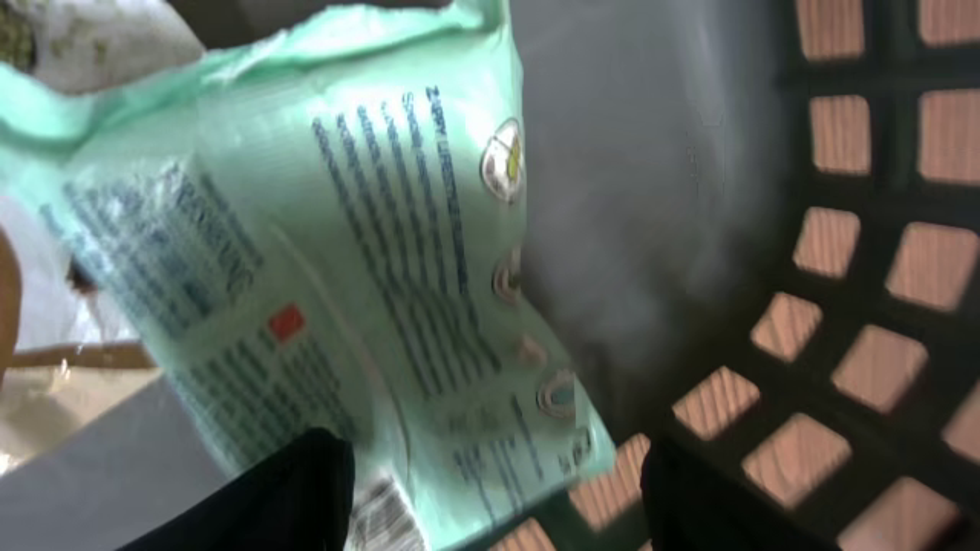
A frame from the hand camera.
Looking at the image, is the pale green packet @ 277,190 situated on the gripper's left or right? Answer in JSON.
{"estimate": "left"}
